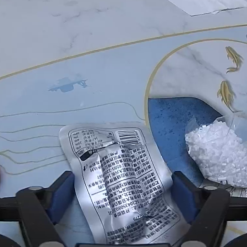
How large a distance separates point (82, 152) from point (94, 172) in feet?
0.056

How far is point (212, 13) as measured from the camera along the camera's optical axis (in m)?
0.329

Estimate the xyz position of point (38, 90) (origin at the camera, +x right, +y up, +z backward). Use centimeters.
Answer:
(-8.2, 3.2, -22.1)

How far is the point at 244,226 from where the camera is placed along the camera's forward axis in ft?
0.489

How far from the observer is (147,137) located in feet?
0.571

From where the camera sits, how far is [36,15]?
307mm

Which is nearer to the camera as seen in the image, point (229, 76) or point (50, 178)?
point (50, 178)

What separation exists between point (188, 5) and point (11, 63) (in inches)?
10.61

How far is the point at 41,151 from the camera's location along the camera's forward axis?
0.602ft

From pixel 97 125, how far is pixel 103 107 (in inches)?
1.11

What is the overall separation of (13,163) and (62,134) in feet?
0.159

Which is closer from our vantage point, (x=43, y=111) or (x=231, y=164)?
(x=231, y=164)

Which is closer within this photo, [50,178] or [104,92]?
[50,178]

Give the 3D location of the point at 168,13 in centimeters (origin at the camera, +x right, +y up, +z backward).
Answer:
(6.4, 15.7, -31.7)

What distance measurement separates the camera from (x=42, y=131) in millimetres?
195

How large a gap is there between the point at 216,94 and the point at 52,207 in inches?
7.40

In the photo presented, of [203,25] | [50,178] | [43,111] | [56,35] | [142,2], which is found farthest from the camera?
[142,2]

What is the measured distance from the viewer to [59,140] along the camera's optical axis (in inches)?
7.48

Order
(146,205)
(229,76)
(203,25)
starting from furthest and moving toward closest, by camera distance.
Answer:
(203,25), (229,76), (146,205)

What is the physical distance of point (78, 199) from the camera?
146mm

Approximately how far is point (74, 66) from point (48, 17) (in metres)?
0.120

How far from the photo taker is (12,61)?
0.813 ft

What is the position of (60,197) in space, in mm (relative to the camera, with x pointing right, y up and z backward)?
(-32, -38, -117)
